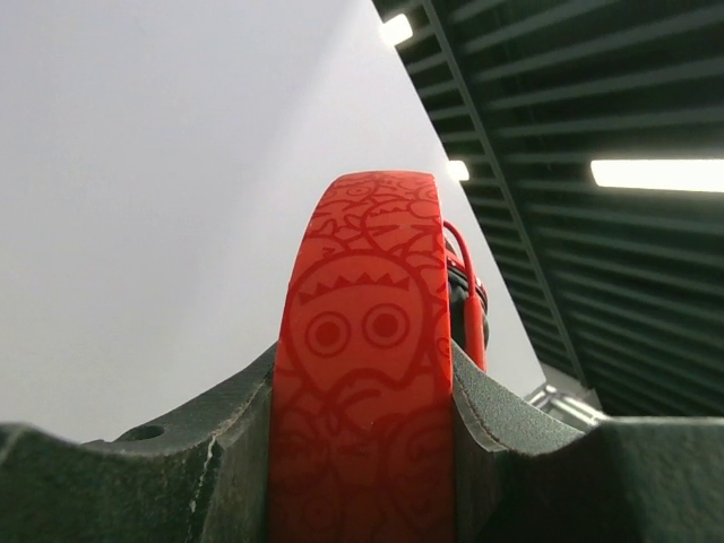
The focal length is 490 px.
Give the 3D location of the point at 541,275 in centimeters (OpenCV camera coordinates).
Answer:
(107.6, 2.4, 287.6)

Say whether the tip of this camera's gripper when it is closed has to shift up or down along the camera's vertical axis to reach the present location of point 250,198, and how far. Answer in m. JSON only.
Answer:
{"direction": "up", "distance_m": 0.127}

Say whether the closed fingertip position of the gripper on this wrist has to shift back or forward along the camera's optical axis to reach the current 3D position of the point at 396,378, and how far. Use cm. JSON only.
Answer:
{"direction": "back", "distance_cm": 5.3}

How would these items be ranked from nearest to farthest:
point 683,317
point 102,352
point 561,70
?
point 102,352
point 561,70
point 683,317

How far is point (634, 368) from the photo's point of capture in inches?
104.67

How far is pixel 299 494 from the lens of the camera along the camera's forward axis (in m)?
0.093

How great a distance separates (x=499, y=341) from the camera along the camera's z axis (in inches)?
36.60

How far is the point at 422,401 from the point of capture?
3.73 inches

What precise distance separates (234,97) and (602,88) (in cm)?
165.1

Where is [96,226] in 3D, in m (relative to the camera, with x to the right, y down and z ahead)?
(-0.358, -0.060, 0.682)

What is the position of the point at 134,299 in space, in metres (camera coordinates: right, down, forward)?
(-0.323, 0.040, 0.713)

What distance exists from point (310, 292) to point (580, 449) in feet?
0.252

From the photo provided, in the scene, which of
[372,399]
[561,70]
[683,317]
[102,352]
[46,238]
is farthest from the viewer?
[683,317]

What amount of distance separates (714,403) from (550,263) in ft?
3.511

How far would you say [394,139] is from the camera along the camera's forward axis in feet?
2.557

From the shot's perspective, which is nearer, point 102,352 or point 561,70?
point 102,352

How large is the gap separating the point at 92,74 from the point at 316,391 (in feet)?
2.297

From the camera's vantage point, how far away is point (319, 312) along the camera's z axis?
0.103m

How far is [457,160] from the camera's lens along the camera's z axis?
297.7 centimetres

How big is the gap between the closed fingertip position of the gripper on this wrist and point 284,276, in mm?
632

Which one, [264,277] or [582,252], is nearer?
[264,277]

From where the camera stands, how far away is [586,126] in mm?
1998

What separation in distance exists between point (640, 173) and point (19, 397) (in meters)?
2.063

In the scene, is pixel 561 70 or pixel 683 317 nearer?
pixel 561 70

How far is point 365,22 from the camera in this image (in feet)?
2.410

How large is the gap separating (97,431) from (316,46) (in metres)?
0.647

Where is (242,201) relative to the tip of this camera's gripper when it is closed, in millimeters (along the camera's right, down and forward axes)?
(-175, -122, 580)
